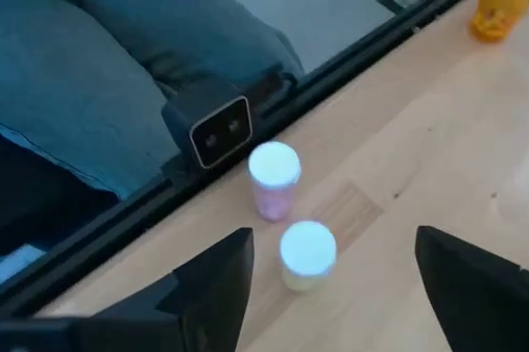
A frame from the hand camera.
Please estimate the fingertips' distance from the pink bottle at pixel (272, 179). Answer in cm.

7.6

